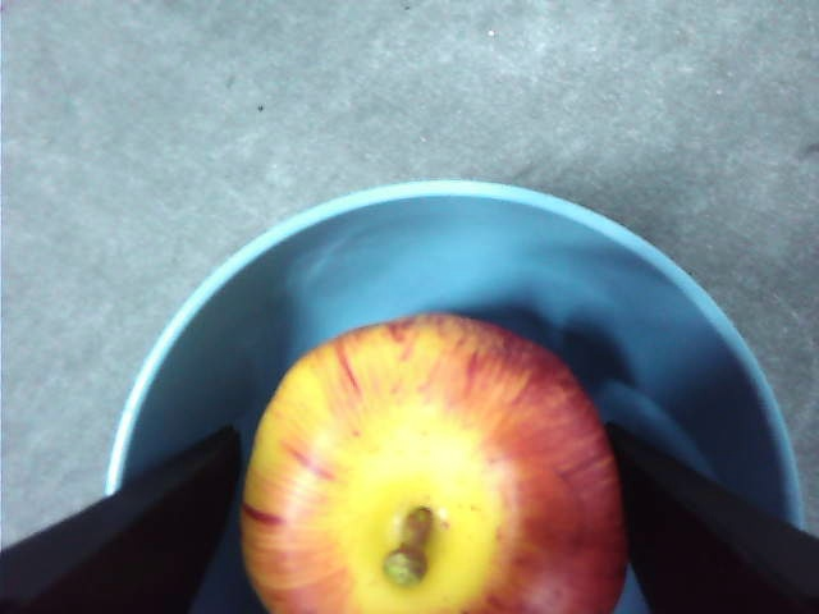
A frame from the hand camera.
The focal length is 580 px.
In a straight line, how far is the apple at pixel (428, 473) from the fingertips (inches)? 1.2
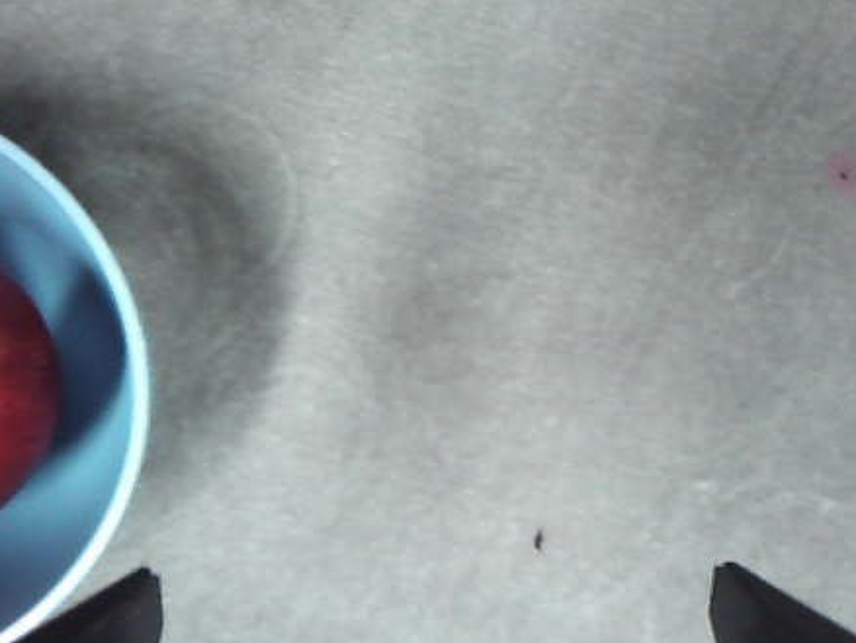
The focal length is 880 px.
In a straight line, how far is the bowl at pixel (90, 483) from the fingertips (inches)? 4.8
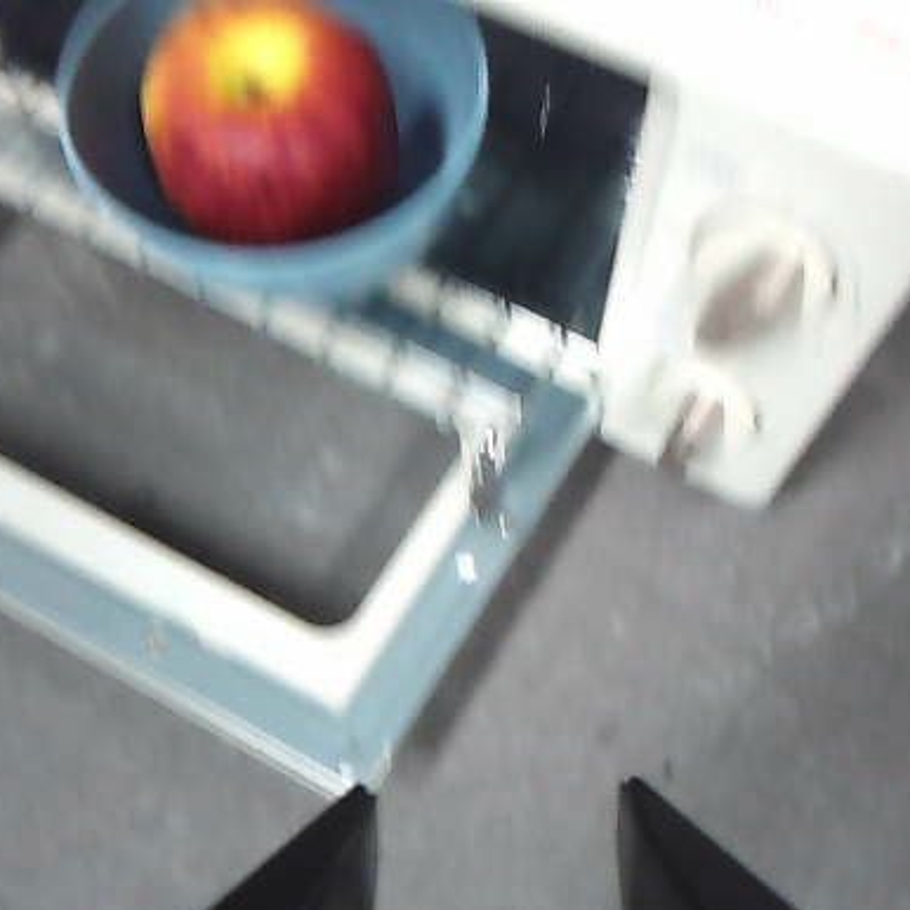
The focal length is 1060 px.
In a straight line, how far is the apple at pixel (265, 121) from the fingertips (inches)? 9.4
